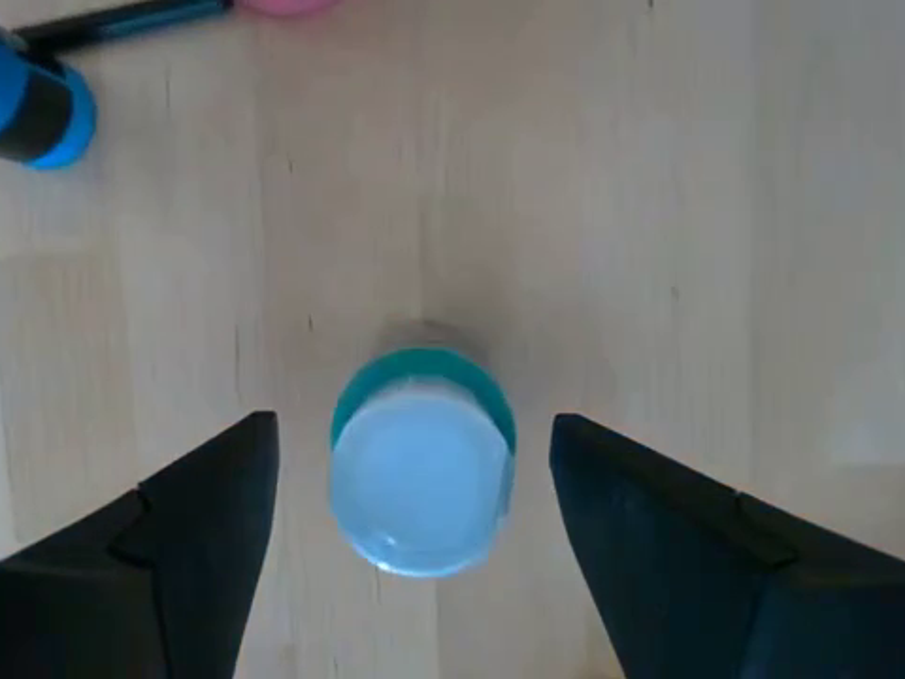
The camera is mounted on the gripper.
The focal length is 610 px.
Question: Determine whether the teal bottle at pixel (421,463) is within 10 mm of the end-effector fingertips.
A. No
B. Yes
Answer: A

